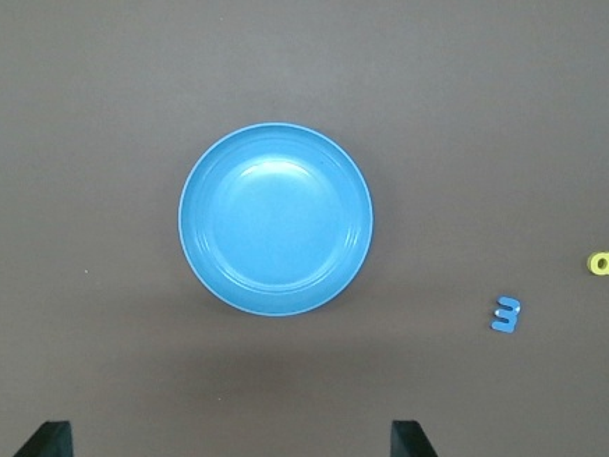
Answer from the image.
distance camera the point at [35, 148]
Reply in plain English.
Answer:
The camera is separated from the point at [35, 148] by 553 mm.
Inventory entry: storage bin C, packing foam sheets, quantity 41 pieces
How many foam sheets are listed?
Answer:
The entry lists 41 pieces.
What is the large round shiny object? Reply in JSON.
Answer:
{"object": "plate"}
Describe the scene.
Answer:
A round blue plate sits on a plain grey-brown surface. To its right are a small blue piece shaped like a 3 or an m and a yellow piece cut off by the edge of the photo. Two dark gripper tips show at the bottom.
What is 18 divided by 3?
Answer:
It's 6
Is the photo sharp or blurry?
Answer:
Fairly sharp, slightly grainy
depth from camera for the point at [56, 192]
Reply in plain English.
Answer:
The point at [56, 192] has a depth from the camera of 559 mm.
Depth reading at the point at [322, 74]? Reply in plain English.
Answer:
The point at [322, 74] is at a depth of 559 mm.
